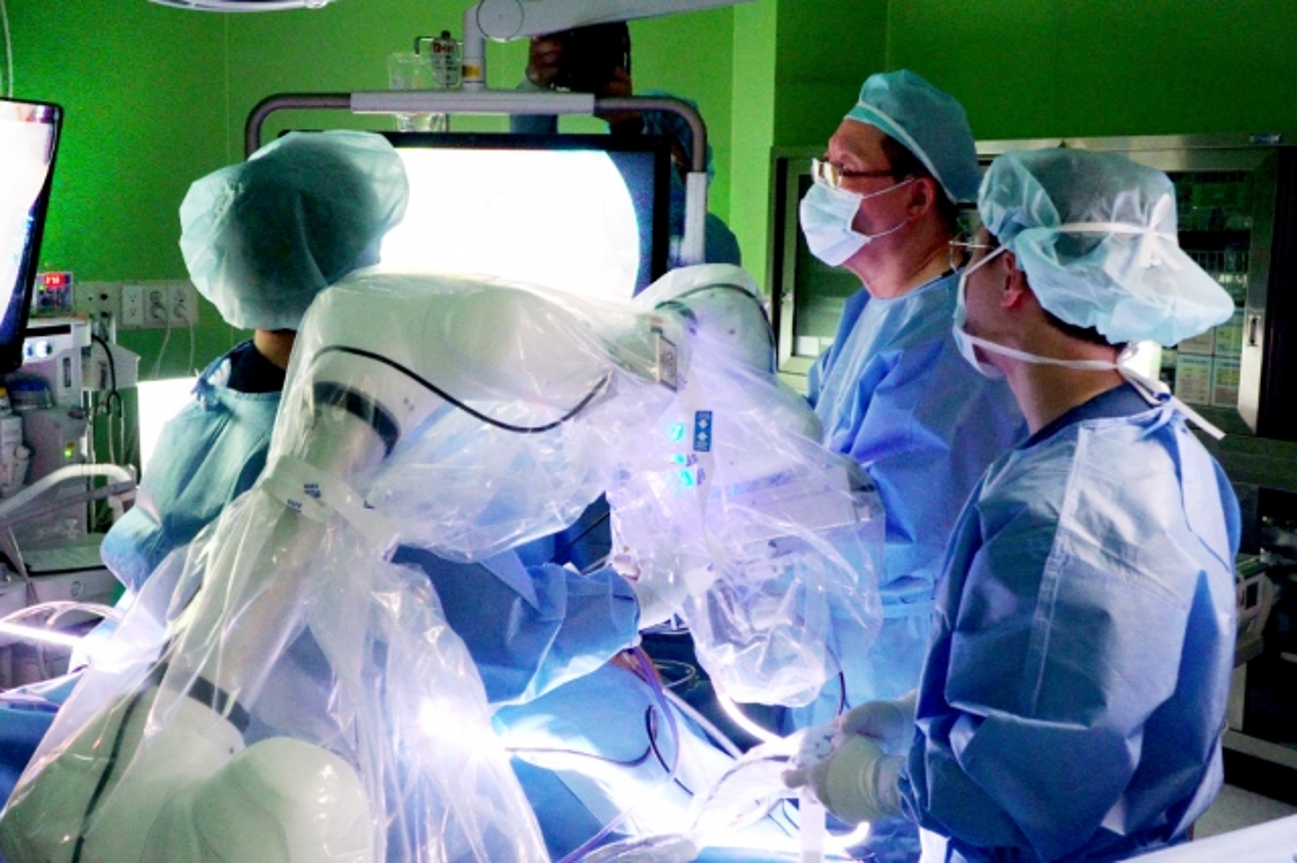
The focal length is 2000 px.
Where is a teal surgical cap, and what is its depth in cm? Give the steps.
Location: (1101, 244)
Edge pixels: (994, 163), (1208, 327)
Span in pixels = sqrt((1208 - 994)^2 + (327 - 163)^2) = 270 px
Actual span ≈ 30.4 cm
Depth = focal length * actual span / span in pixels = 2000 * 30.4 / 270 = 225.2 cm
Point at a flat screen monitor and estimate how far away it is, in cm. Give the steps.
Location: (536, 209)
Edge pixels: (410, 201), (667, 217)
Span in pixels = sqrt((667 - 410)^2 + (217 - 201)^2) = 257 px
Actual span ≈ 37.4 cm
Depth = focal length * actual span / span in pixels = 2000 * 37.4 / 257 = 291.1 cm
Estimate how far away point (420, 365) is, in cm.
193.1
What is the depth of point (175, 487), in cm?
240.2
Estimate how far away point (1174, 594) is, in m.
2.055
